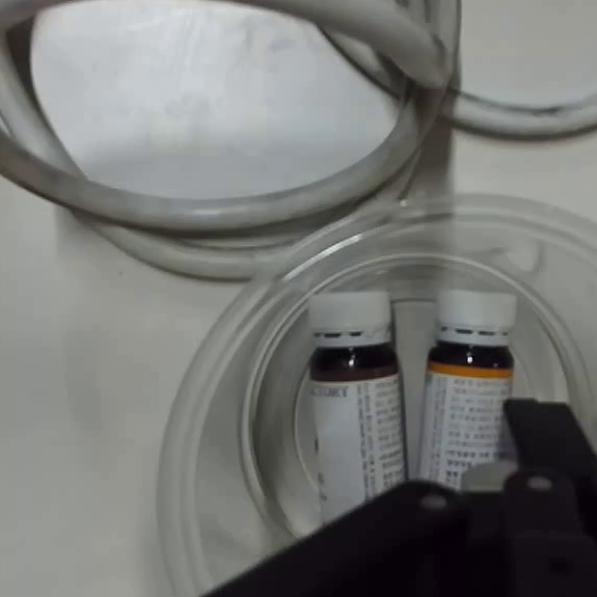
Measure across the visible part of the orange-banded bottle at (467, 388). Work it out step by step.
True size ≈ 2.3 cm
Endpoints: (425, 384), (511, 393)
Size in the image = √((511 − 425)² + (393 − 384)²) = 86 px
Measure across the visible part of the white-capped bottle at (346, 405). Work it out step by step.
True size ≈ 2.3 cm
Endpoints: (312, 408), (401, 401)
Size in the image = √((401 − 312)² + (408 − 401)²) = 89 px
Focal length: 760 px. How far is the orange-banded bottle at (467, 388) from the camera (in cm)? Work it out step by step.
Distance = focal length × true size ÷ size in the image = 760 × 2.3 ÷ 86 = 20.3 cm
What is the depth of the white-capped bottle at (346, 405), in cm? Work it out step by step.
Distance = focal length × true size ÷ size in the image = 760 × 2.3 ÷ 89 = 19.6 cm
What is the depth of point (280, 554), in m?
0.107
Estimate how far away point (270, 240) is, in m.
0.210
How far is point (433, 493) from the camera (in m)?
0.121
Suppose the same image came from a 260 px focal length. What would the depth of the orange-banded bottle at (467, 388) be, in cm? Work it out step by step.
Distance = focal length × true size ÷ size in the image = 260 × 2.3 ÷ 86 = 7.0 cm
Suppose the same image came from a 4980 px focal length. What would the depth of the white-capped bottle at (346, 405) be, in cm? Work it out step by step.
Distance = focal length × true size ÷ size in the image = 4980 × 2.3 ÷ 89 = 128.7 cm
